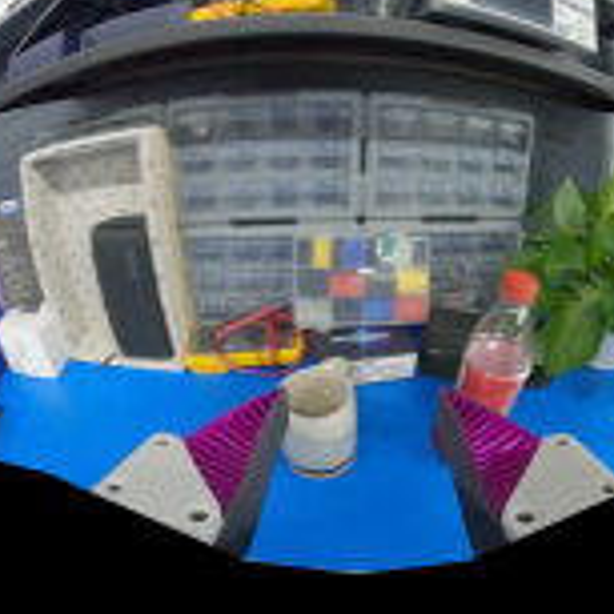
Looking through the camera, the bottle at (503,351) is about 25.5 centimetres away.
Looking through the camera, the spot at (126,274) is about 43.2 centimetres away.
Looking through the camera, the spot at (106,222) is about 42.6 centimetres away.
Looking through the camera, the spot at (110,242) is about 40.9 centimetres away.
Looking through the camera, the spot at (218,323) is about 57.3 centimetres away.
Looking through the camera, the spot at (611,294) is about 28.5 centimetres away.
